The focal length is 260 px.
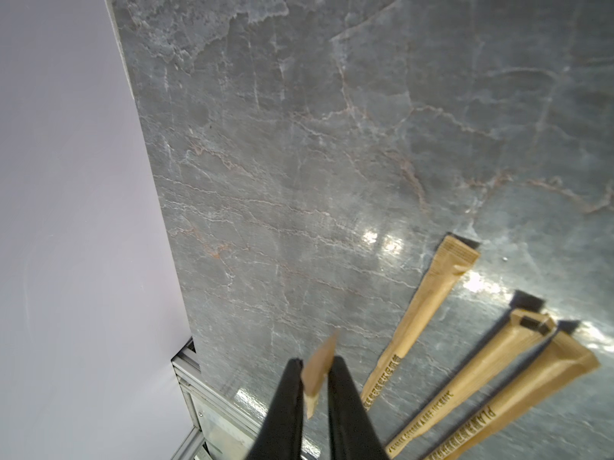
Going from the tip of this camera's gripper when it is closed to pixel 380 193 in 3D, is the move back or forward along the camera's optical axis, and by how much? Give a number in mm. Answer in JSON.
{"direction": "forward", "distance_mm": 23}

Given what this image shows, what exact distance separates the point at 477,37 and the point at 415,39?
0.061 ft

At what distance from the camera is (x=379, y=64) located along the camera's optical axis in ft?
0.310

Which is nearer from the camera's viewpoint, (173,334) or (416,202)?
(416,202)

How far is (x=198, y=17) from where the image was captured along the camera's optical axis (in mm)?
119

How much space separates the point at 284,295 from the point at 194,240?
3.47 inches

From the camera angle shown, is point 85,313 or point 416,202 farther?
point 85,313

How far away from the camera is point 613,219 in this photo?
0.279 feet

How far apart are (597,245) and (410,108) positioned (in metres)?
0.080

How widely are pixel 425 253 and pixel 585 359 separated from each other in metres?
0.071

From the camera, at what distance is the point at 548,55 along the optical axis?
74mm

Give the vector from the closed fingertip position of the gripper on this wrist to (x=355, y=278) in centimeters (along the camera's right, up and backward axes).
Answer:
(2.8, 2.3, -5.6)

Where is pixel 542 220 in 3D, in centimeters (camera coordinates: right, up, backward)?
(8.7, 0.3, -9.5)

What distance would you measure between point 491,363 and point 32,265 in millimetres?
323

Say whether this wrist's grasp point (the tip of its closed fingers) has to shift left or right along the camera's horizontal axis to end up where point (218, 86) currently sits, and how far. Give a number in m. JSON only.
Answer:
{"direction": "left", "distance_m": 0.046}

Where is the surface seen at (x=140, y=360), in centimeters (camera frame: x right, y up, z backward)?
(-23.2, -17.1, -36.6)

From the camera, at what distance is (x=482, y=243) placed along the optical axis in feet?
0.357

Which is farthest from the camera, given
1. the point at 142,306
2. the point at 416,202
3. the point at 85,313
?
the point at 142,306

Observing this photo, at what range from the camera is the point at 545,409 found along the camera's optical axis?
5.31 inches

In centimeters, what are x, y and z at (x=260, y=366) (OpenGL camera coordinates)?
(-4.9, -13.5, -27.6)

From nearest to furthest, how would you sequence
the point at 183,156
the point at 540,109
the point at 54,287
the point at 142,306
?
the point at 540,109, the point at 183,156, the point at 54,287, the point at 142,306

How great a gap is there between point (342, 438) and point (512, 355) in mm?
110

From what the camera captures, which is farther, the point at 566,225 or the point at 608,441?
the point at 608,441

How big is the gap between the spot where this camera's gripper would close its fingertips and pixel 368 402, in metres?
0.144

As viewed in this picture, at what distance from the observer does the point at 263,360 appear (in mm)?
266

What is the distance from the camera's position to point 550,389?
0.386ft

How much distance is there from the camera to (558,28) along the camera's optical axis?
0.231ft
